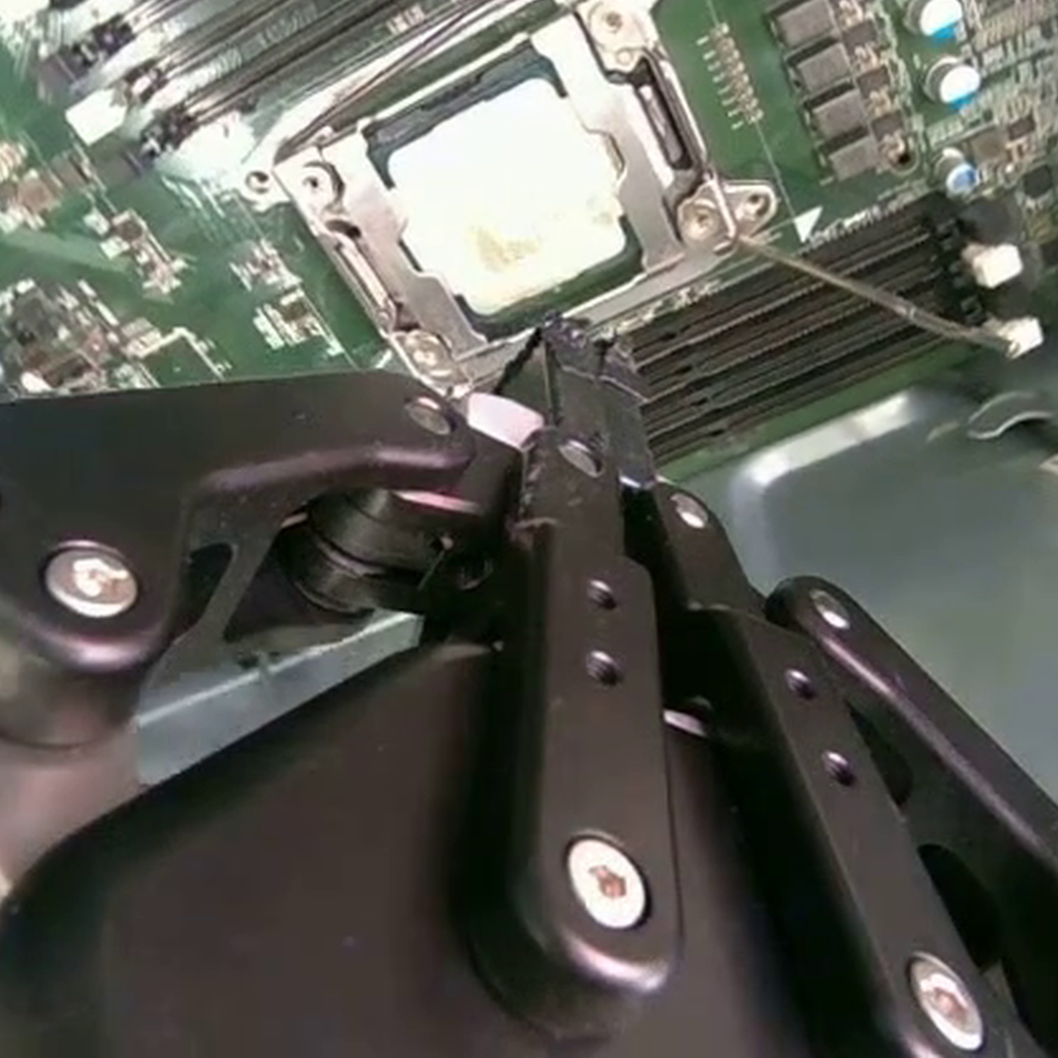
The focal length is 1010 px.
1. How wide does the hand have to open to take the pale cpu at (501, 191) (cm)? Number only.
4.7
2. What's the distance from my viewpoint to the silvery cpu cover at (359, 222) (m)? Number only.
0.217
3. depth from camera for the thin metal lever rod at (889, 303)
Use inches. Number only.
9.2
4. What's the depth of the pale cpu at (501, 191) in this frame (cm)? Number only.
21.2
